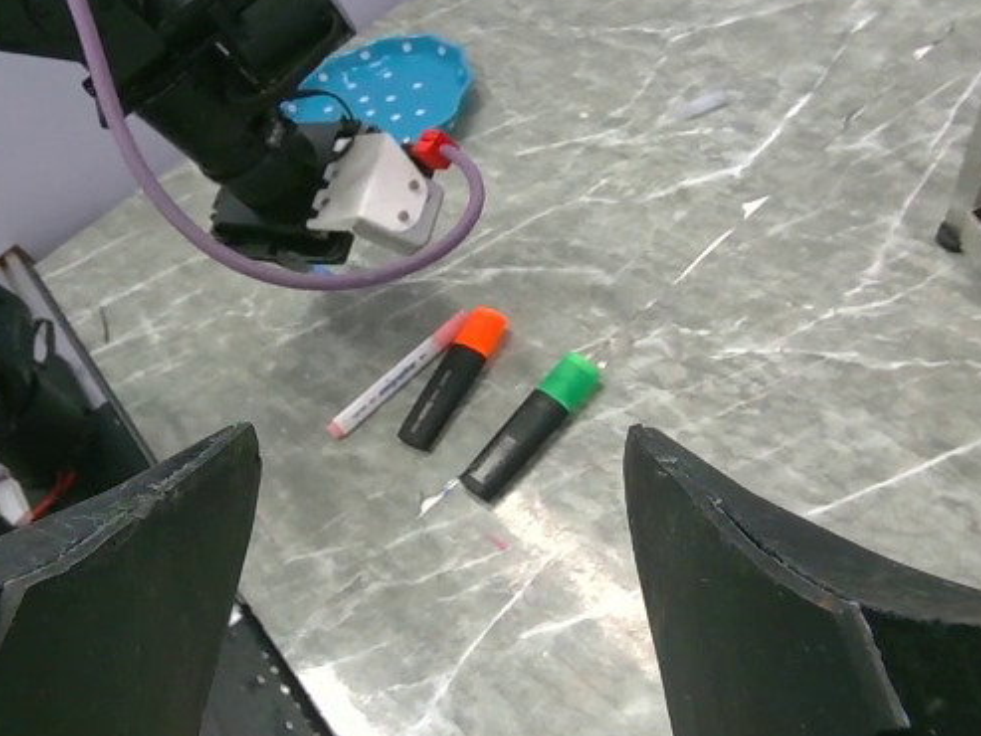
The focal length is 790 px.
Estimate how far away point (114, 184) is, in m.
0.794
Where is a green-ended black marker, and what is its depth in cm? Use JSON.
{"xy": [534, 426], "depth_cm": 46.2}
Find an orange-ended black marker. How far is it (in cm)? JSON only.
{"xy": [454, 378], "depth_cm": 50.1}
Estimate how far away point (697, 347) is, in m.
0.481
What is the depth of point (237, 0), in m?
0.364
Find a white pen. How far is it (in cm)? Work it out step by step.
Position in the image: (394, 382)
Edge pixels: (331, 435), (468, 313)
Span in the image = √((468 - 331)² + (435 - 313)²) = 183 px
True span ≈ 12.4 cm
Depth = focal length × true span / span in the image = 790 × 12.4 / 183 = 53.5 cm
